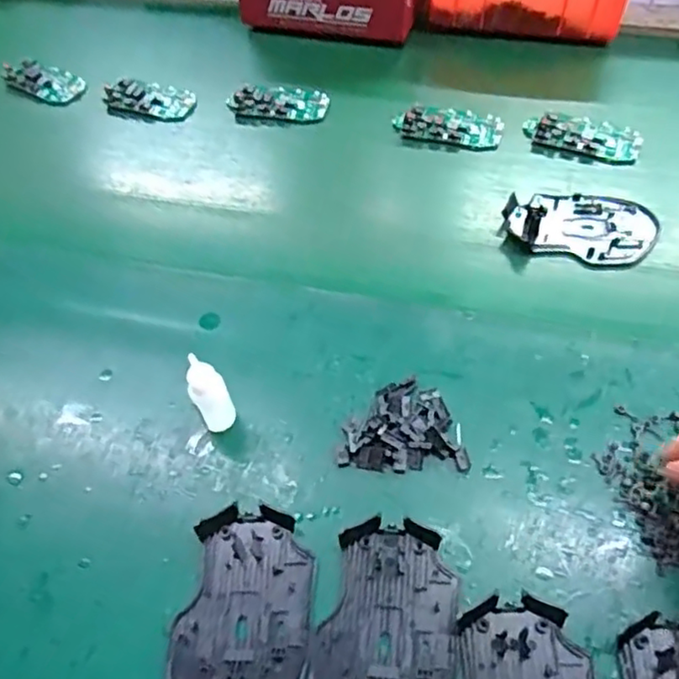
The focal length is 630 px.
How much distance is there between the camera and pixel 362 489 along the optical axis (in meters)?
0.38

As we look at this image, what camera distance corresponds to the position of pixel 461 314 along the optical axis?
452 millimetres

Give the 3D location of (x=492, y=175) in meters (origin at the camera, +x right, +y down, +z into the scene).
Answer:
(0.132, -0.141, 0.541)

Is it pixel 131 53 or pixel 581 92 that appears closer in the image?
pixel 581 92

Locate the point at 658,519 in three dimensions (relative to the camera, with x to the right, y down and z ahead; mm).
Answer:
(182, 103, 358)

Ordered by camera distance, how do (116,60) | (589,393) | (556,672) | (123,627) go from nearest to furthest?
(556,672), (123,627), (589,393), (116,60)

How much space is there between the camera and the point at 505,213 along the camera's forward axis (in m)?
0.51

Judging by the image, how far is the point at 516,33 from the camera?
25.65 inches

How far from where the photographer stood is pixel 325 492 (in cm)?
38.4

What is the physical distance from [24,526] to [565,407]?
13.61 inches

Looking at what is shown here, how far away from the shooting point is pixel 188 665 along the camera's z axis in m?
0.33

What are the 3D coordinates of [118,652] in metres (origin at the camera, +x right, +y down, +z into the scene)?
(-0.122, 0.173, 0.347)

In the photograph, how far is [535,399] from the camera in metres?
0.41

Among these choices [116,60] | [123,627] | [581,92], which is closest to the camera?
[123,627]

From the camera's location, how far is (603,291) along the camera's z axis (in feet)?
1.52

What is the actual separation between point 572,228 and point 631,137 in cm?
12.9

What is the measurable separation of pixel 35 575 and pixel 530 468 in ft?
0.99

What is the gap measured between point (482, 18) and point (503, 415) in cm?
45.2

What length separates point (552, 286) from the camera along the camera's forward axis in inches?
18.48

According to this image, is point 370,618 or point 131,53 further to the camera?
point 131,53

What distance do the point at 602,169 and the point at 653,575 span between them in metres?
0.34

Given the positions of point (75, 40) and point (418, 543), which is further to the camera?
point (75, 40)

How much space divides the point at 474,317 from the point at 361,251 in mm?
106
